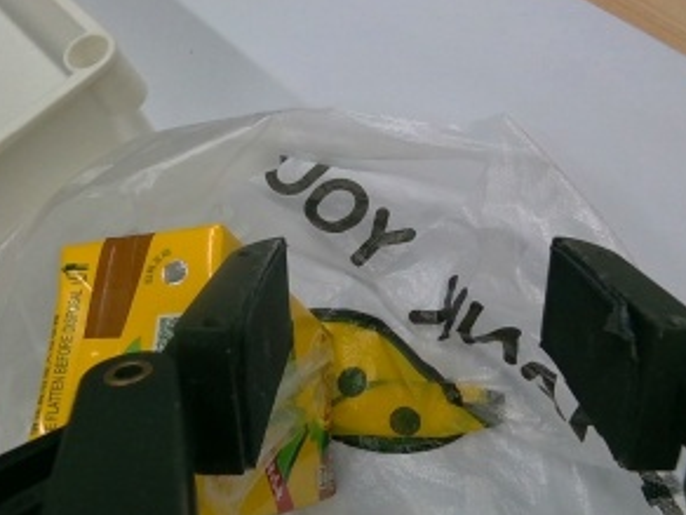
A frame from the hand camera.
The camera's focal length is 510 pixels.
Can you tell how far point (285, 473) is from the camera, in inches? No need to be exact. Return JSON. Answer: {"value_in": 6}
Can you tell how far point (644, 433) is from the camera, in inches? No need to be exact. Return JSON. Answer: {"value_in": 3}
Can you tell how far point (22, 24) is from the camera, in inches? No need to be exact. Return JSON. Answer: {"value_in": 13}
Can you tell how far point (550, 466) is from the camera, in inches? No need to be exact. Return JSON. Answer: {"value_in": 7}
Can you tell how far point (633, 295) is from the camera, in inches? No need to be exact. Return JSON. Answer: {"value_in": 3}
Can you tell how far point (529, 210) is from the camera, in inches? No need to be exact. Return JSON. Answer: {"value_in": 7}
